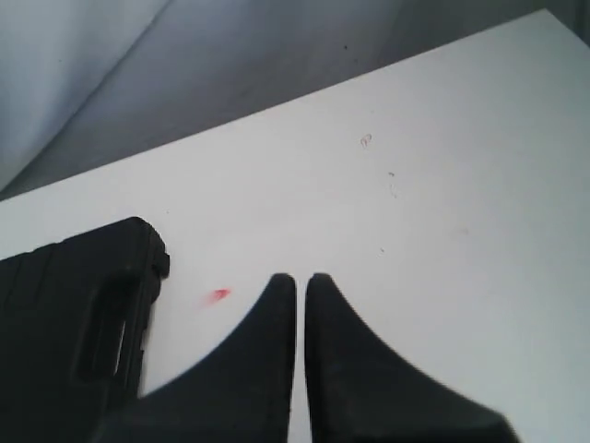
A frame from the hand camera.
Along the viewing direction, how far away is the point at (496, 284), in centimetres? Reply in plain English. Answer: Somewhere near 38.9 cm.
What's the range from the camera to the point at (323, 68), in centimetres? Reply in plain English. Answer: It's about 95.5 cm away.
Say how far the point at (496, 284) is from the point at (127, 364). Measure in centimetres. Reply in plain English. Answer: It comes to 33.0 cm.
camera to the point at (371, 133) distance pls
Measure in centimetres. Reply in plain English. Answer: The point at (371, 133) sits about 56.2 cm away.
